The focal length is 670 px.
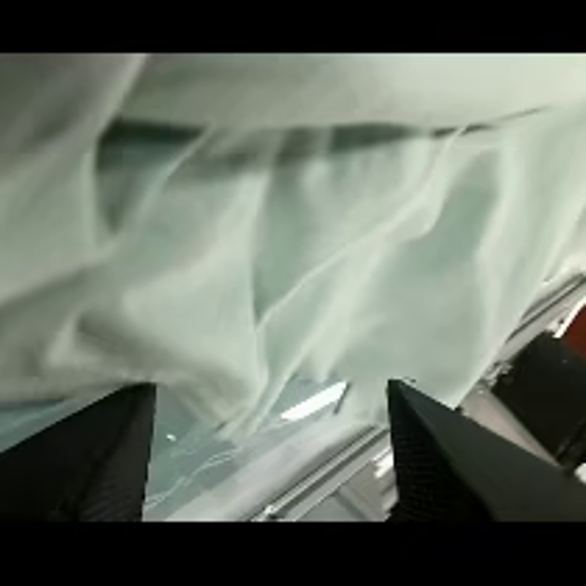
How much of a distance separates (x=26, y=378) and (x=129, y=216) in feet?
0.139

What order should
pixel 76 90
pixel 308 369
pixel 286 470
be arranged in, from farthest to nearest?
1. pixel 286 470
2. pixel 308 369
3. pixel 76 90

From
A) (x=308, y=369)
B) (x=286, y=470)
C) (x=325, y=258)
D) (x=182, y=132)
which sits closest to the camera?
(x=182, y=132)

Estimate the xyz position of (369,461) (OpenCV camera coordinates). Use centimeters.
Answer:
(4.3, 9.5, 37.9)

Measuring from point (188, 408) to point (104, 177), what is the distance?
98mm

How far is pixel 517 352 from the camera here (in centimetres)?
53.6

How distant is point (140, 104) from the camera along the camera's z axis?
0.123 meters

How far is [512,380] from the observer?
529 mm

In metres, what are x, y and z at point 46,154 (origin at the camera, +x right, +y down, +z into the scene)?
(-0.042, -0.024, 0.114)

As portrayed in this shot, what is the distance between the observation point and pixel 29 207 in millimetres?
118

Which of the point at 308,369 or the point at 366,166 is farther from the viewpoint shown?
the point at 308,369

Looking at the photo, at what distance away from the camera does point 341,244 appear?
0.200 metres

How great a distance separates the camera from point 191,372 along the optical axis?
19.2 centimetres

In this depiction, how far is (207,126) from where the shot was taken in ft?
0.458

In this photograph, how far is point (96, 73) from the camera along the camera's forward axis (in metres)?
0.113

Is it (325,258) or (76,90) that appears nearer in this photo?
(76,90)

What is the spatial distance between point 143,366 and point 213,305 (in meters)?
0.025

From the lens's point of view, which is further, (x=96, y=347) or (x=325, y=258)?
(x=325, y=258)

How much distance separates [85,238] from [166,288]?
0.032 metres

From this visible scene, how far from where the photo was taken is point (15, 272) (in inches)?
4.90

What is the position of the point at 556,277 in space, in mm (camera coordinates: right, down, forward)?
(221, -13, 565)

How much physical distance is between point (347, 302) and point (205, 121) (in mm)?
110

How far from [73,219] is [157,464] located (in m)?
0.110
